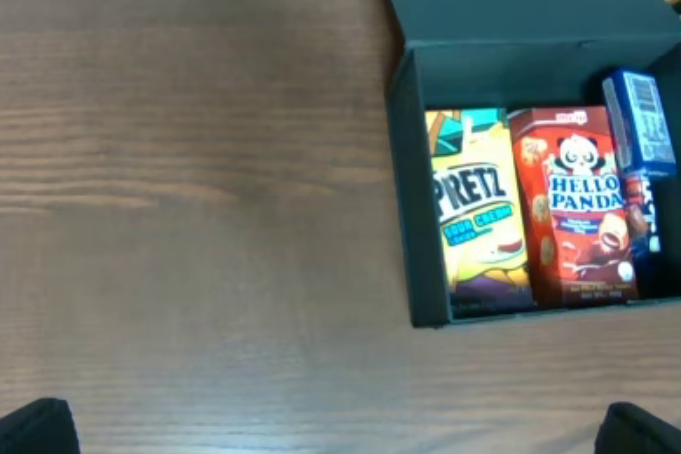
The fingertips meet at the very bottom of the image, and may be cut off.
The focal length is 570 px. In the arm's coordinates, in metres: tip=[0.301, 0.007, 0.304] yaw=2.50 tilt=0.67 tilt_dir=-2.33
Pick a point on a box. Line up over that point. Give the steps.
Box: pixel (529, 11)
Where the gripper would land: (285, 370)
Gap right in the image ≈ 0.162 m
Gap up in the image ≈ 0.248 m
Image right, in the arm's axes = (cos(yaw), sin(yaw)) = (cos(2.50), sin(2.50)) = (-0.801, 0.598)
Image up, in the arm's axes = (-sin(yaw), cos(yaw)) = (-0.598, -0.801)
Move = gap right × image right + gap up × image up = 0.162 × (-0.801, 0.598) + 0.248 × (-0.598, -0.801) = (-0.278, -0.102) m
Target = tip + move = (0.301, 0.007) + (-0.278, -0.102) = (0.023, -0.095) m
Distance to move = √((-0.278)² + (-0.102)²) = 0.296 m
Lined up before moving (within 0.02 m)? 0.296 ≥ 0.02, so no
